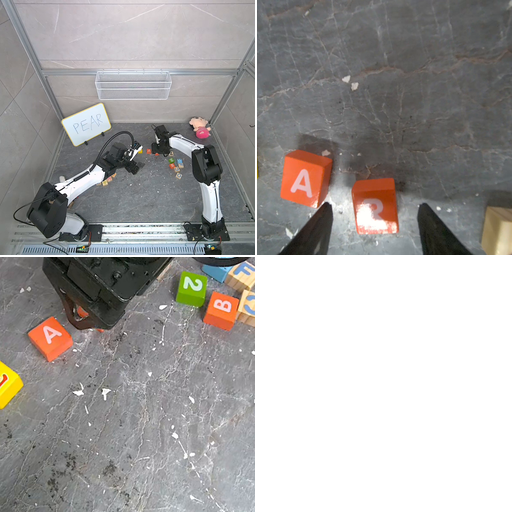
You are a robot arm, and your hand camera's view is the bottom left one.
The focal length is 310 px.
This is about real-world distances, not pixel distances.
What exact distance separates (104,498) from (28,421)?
0.293 feet

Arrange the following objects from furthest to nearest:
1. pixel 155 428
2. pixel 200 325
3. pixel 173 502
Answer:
pixel 200 325
pixel 155 428
pixel 173 502

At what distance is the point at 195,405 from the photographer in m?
0.285

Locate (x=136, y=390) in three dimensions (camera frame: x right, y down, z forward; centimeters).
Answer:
(0.9, 0.5, 28.8)

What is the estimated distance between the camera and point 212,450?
27.0 centimetres

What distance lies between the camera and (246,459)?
268 mm

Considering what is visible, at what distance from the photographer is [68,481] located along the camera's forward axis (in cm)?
25.3

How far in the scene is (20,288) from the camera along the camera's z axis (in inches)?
12.84

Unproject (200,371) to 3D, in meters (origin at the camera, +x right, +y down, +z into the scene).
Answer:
(0.071, -0.012, 0.299)

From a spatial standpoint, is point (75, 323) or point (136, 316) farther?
point (136, 316)

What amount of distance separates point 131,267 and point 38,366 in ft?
0.444

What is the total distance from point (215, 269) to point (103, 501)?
0.254m

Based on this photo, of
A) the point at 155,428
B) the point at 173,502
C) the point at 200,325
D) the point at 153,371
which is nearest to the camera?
the point at 173,502

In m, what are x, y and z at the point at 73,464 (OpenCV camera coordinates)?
(-0.045, 0.061, 0.259)

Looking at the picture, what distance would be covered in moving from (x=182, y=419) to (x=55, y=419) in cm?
11.3

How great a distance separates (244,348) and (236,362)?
0.019m

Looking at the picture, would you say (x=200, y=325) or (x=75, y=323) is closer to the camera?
(x=75, y=323)

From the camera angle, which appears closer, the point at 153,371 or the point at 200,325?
the point at 153,371

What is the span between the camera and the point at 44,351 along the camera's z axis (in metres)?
0.282

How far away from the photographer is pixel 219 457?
0.268 meters

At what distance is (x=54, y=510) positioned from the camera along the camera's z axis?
0.802ft

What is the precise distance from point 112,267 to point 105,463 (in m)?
0.147

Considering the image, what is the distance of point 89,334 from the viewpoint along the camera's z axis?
30.9 centimetres
